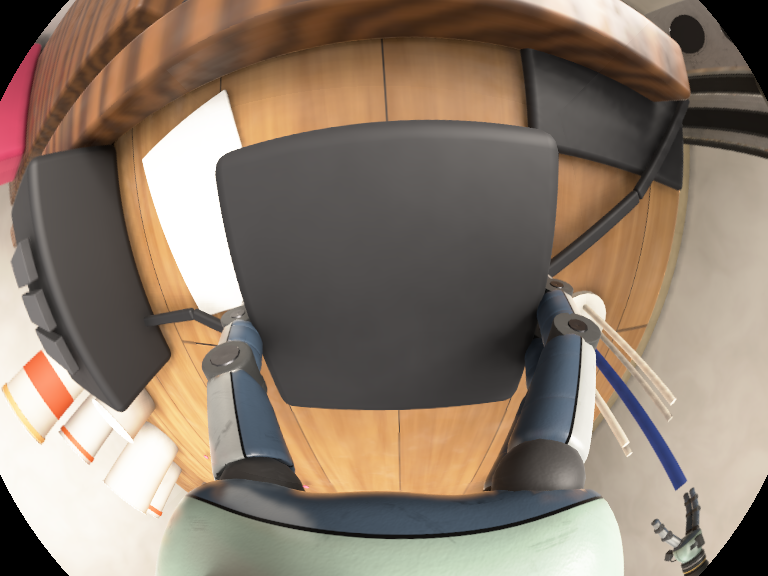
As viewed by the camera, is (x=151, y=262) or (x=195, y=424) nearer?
(x=151, y=262)

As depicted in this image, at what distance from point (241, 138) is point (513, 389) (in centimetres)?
24.4

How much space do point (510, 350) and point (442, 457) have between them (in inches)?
12.07

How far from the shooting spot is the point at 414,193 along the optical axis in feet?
0.25

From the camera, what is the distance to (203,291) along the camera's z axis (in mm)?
206

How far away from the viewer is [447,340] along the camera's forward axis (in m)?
0.10

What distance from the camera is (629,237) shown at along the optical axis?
0.17m

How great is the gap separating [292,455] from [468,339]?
38.6cm

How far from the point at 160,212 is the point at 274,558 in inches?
10.82

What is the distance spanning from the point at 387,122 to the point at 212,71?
0.557ft

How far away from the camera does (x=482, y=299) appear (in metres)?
0.09

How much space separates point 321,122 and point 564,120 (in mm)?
174

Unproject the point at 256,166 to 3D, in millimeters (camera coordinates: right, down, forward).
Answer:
(-43, -41, 73)

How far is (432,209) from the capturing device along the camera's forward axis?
78 mm

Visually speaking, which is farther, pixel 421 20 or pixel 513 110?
pixel 513 110

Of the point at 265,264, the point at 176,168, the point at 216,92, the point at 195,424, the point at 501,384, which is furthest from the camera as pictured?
the point at 195,424

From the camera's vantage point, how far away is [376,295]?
0.09 meters

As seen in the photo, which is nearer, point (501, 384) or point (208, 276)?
point (501, 384)

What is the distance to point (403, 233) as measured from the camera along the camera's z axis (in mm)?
82

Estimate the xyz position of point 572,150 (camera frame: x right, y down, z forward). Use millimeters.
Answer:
(138, -101, 134)

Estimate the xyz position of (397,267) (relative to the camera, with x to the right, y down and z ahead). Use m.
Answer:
(0.005, -0.007, 0.087)

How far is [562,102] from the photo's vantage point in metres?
0.12

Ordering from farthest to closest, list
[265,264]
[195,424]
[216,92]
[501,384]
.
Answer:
[195,424], [216,92], [501,384], [265,264]
